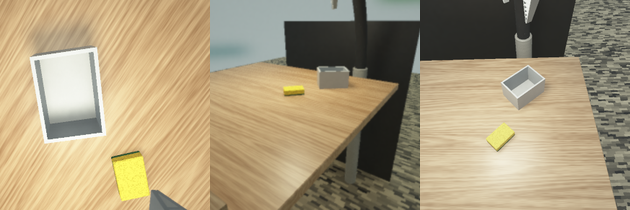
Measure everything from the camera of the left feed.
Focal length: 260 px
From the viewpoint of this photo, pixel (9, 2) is 41.9 centimetres away.
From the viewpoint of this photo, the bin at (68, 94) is 47.2 centimetres away.
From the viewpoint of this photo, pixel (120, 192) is 51.4 centimetres away.
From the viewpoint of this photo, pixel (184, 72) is 49.9 centimetres away.
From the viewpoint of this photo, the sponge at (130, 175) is 50.7 centimetres away.
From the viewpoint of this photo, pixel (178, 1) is 46.5 centimetres away.
